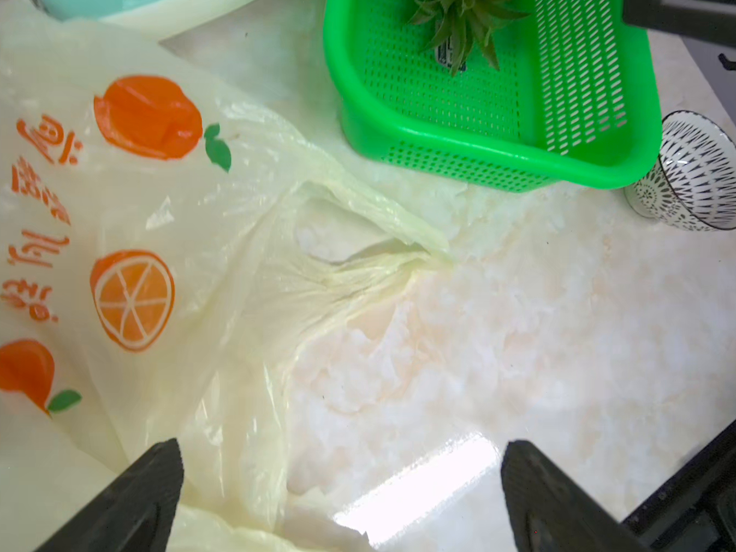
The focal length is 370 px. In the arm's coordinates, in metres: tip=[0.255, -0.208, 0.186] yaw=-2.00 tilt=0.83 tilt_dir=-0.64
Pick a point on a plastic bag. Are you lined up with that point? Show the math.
Plastic bag: pixel (123, 274)
Going straight down, the gripper lands at: (281, 421)
Offset right in the picture ≈ -0.094 m
Offset up in the picture ≈ 0.073 m
Picture right, in the arm's axes = (cos(yaw), sin(yaw)) = (cos(-2.00), sin(-2.00)) = (-0.416, -0.909)
Picture up, in the arm's axes = (-sin(yaw), cos(yaw)) = (0.909, -0.416)
Move = offset right × picture right + offset up × picture up = -0.094 × (-0.416, -0.909) + 0.073 × (0.909, -0.416) = (0.105, 0.055) m
Target = tip + move = (0.255, -0.208) + (0.105, 0.055) = (0.360, -0.153) m
Length of the move = √(0.105² + 0.055²) = 0.119 m
Lined up (within 0.02 m)? 0.119 ≥ 0.02, so no
